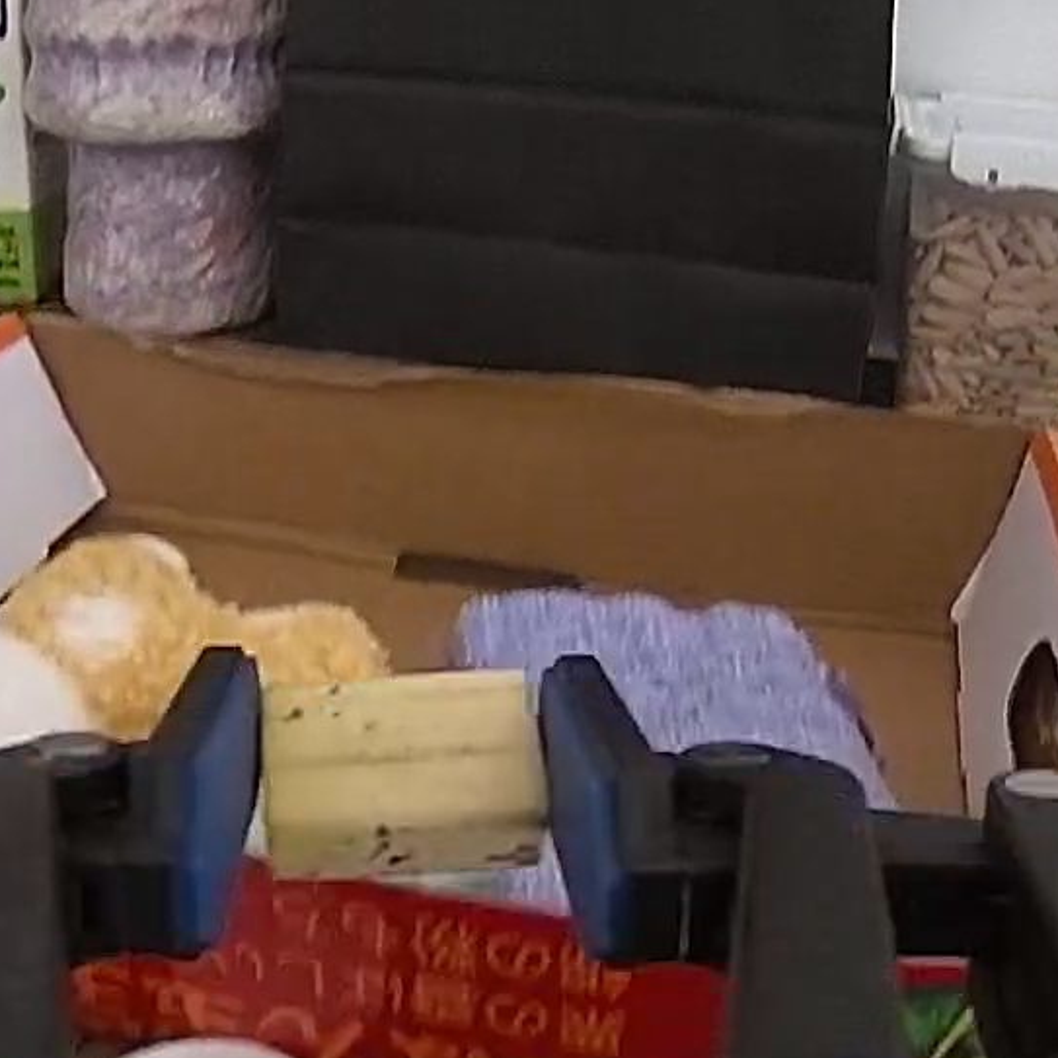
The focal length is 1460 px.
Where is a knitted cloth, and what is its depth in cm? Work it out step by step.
Pixel: (673, 653)
Edges: (465, 612), (858, 718)
Size in pixels = sqrt((858 - 465)^2 + (718 - 612)^2) = 407 px
Real size: about 9.6 cm
Distance from the camera = focal length * real size / size in pixels = 1460 * 9.6 / 407 = 34.4 cm
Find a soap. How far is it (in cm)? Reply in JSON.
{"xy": [394, 745], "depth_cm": 12.7}
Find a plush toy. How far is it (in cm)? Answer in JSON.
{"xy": [127, 624], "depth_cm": 31.5}
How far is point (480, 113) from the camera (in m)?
0.583
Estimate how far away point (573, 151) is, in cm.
57.2
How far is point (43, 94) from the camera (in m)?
0.644
